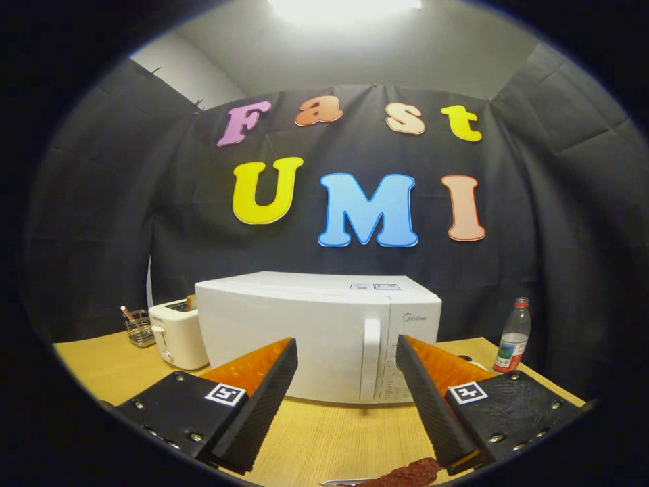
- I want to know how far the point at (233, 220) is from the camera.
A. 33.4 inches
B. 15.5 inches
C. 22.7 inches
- A
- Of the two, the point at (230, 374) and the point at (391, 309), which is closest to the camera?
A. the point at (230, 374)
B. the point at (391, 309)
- A
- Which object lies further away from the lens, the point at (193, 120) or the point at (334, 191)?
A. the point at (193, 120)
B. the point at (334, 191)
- A
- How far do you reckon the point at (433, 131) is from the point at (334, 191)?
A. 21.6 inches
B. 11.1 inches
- A
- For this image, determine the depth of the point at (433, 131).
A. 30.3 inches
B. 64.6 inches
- A
